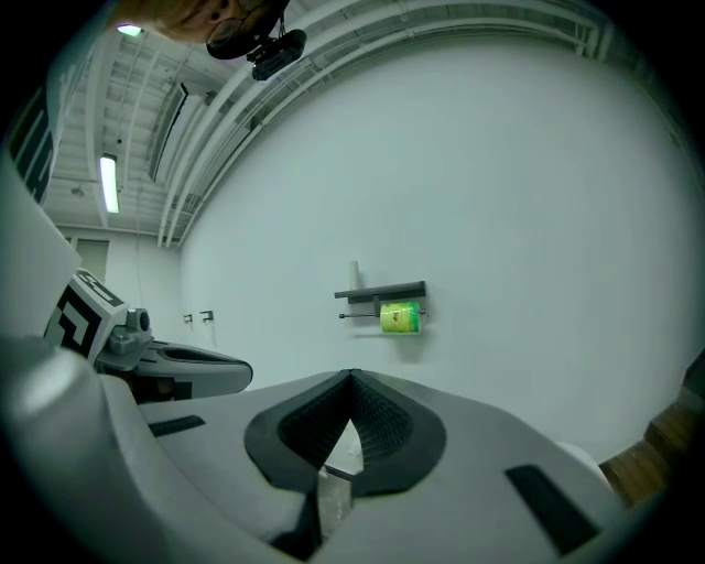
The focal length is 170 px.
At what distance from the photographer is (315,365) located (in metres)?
0.721

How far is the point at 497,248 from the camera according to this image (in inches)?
15.78

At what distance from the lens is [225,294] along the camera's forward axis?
1189 millimetres

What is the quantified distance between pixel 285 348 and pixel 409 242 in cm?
78.4

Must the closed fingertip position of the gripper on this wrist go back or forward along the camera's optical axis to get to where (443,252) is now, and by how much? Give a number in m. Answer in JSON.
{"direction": "forward", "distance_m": 0.374}

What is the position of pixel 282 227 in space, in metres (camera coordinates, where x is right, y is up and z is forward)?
(-0.379, 0.300, 0.830)

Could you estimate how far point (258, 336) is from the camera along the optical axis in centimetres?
94.8

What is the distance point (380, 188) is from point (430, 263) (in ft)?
1.101

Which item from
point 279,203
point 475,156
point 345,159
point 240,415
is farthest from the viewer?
point 279,203

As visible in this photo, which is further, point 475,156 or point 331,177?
point 331,177

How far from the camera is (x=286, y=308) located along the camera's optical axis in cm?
80.6

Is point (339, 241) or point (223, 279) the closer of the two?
point (339, 241)

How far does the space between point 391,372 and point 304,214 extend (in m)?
0.784

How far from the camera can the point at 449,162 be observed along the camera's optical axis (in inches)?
17.86

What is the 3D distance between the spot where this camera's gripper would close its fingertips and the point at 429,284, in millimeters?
470

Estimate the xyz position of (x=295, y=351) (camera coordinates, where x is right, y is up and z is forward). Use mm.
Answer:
(-290, -348, 782)

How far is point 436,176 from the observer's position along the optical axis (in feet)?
1.573

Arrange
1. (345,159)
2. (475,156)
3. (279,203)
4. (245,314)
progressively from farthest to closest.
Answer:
(245,314) → (279,203) → (345,159) → (475,156)

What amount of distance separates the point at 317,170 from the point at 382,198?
1.331 ft

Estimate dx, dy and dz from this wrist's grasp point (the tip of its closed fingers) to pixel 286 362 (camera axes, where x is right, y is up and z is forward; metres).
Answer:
(-0.352, -0.380, 0.712)

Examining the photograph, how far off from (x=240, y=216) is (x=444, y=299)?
1412 millimetres

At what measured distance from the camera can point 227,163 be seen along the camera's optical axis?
1.239 metres

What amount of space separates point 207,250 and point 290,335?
1551 mm

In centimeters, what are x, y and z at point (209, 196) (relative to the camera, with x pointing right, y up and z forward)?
(-180.6, 109.5, 157.0)

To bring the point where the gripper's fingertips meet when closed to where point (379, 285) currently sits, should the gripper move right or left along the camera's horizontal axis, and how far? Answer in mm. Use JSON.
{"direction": "right", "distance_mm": 100}

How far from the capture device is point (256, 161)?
1.038 metres

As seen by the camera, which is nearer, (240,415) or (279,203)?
(240,415)
